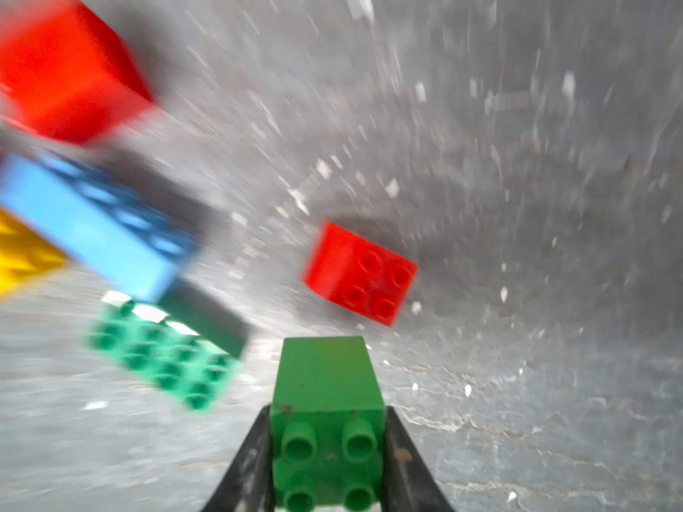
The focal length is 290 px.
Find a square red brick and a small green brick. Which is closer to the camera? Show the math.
Square red brick: at (360, 273), depth ~ 13.3 cm
Small green brick: at (328, 376), depth ~ 9.1 cm
Compare the depths: 9.1 < 13.3
Answer: small green brick
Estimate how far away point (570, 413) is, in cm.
17.9
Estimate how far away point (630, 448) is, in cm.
18.7
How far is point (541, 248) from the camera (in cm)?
16.0
